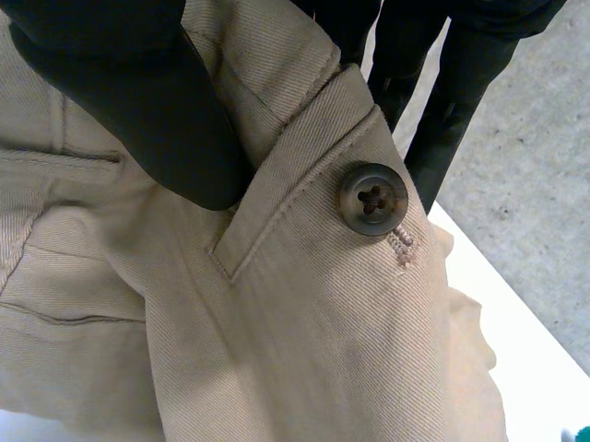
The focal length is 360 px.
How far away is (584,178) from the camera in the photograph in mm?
541

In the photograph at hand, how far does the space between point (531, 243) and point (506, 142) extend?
0.172 metres

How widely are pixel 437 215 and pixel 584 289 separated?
0.244 m

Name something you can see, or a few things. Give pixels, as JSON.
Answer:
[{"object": "button", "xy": [371, 198]}]

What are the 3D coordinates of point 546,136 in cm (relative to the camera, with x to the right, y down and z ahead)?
(39.8, -12.7, 56.3)

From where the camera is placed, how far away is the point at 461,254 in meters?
0.586

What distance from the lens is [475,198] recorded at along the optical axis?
2.093ft

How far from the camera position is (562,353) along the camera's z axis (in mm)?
565

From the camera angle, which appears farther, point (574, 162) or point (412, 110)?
point (412, 110)

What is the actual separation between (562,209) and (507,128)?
15.4 centimetres

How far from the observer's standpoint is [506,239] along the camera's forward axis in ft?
2.019

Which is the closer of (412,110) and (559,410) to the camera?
(559,410)

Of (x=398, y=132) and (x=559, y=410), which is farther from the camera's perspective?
(x=398, y=132)

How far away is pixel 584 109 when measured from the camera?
531mm

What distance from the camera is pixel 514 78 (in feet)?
1.900

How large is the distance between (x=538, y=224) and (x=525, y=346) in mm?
199

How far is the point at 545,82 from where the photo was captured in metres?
0.555

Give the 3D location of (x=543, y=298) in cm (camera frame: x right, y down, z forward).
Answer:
(41.5, 13.3, 59.3)
